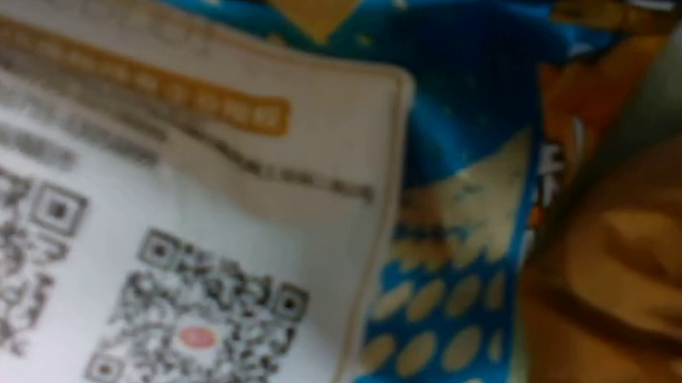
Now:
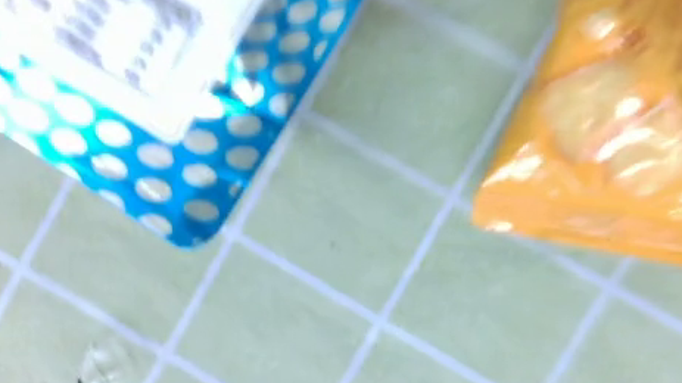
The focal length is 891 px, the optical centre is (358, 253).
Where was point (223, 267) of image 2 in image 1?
out of view
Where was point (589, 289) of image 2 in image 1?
out of view
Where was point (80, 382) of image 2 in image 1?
out of view
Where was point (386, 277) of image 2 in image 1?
out of view
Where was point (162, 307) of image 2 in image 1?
out of view
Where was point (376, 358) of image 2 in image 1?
out of view
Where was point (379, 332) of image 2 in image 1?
out of view
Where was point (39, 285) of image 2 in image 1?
out of view
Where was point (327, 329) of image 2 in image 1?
out of view
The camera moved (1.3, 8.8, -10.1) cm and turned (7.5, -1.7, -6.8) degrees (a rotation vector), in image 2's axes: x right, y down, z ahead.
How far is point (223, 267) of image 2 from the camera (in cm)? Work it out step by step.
Same point in image 1: out of view, so can't triangulate
Estimated depth ~ 26.8 cm
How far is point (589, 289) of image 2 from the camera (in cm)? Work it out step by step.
Same point in image 1: out of view, so can't triangulate
Estimated depth ~ 25.8 cm
